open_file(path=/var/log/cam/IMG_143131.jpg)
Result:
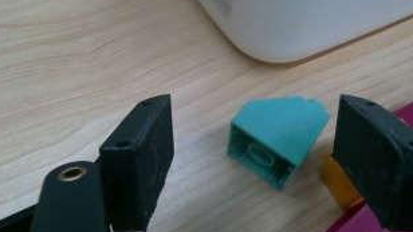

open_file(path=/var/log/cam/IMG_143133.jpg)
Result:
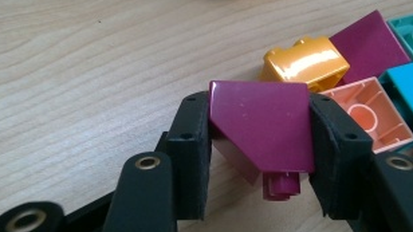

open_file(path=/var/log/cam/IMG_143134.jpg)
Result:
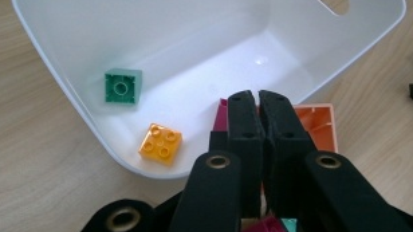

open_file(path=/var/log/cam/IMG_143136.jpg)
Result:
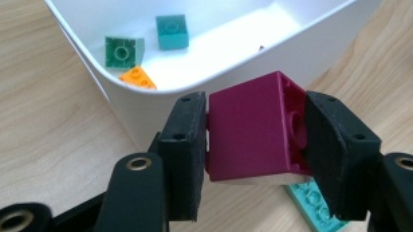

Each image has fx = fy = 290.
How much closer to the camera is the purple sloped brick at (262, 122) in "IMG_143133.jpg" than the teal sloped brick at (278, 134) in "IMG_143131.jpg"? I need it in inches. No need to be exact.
1 in.
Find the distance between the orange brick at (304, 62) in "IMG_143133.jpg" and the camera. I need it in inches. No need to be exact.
5 in.
